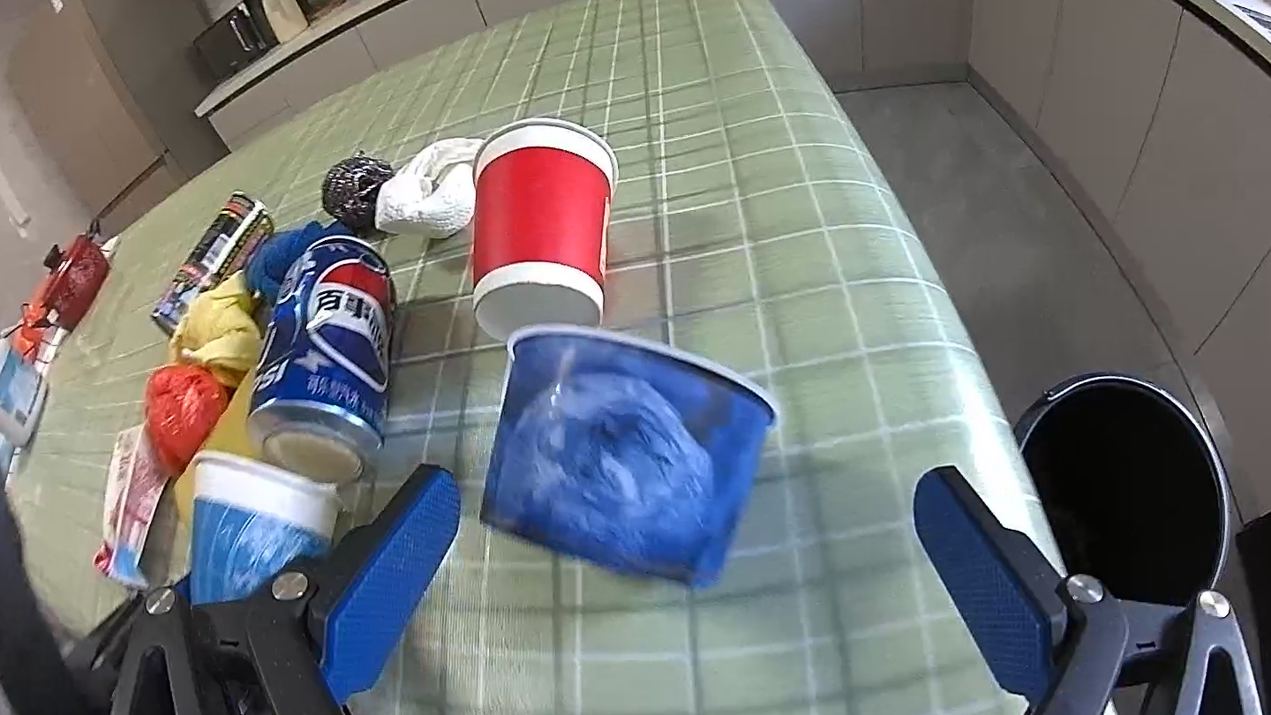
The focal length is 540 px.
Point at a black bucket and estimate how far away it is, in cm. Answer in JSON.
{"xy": [1129, 476], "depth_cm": 38.3}
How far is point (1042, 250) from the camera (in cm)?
124.9
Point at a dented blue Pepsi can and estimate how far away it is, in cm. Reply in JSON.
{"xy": [319, 380], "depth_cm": 17.4}
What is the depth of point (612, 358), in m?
0.125
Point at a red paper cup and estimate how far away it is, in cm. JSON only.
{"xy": [545, 176], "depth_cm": 21.1}
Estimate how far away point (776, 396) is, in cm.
19.6
